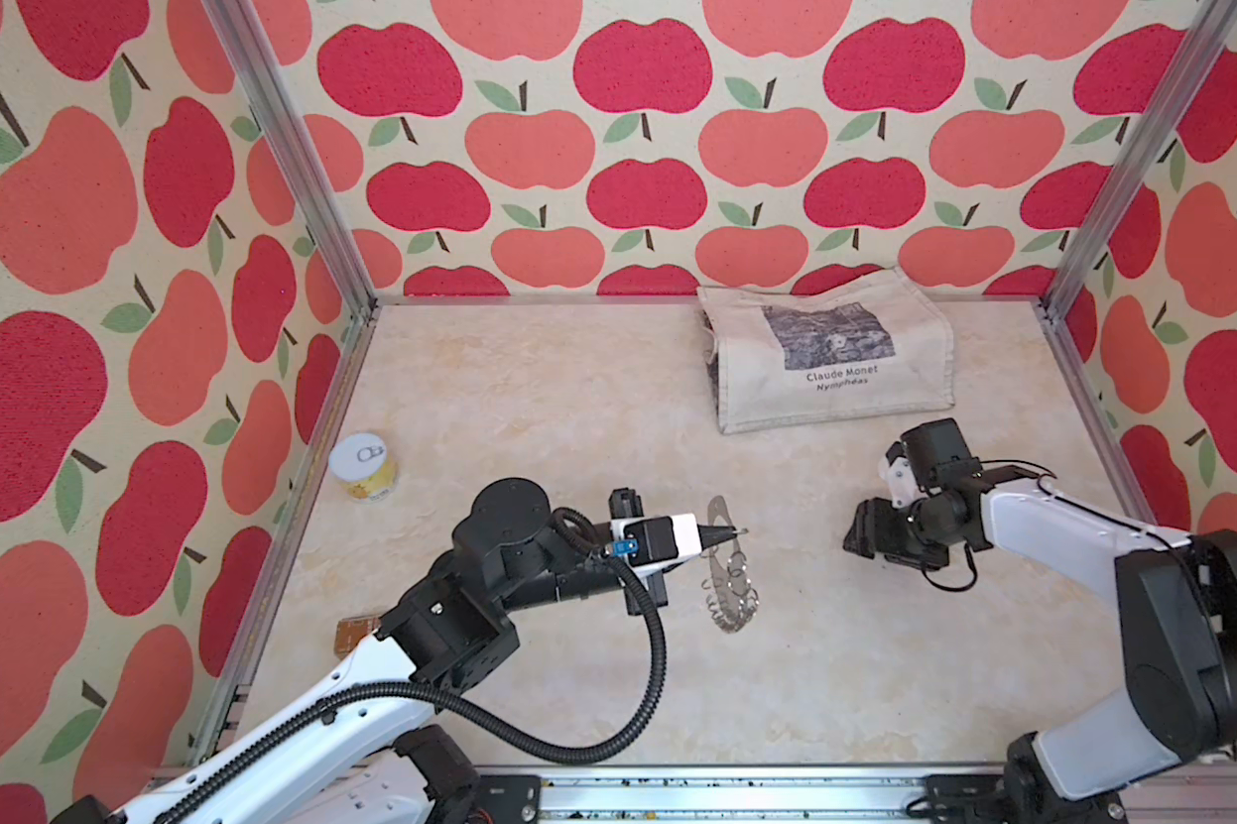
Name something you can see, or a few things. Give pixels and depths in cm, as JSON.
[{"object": "yellow tin can", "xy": [363, 462], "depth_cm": 97.1}, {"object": "aluminium base rail", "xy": [581, 814], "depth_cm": 76.6}]
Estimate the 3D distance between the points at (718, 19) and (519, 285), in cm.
56.2
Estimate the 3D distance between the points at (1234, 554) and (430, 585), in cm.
56.6
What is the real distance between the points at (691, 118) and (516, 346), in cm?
44.9
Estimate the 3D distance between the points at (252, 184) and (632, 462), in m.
0.631
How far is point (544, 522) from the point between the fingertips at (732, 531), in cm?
18.8
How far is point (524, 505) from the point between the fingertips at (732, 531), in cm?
19.7
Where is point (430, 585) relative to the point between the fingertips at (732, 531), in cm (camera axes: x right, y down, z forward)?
-24.0, 2.4, -7.5
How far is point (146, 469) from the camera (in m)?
0.767
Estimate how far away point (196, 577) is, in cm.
84.9
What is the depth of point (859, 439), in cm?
106.3
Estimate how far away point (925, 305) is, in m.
1.138
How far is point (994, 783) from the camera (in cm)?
76.3
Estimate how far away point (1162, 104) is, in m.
0.971
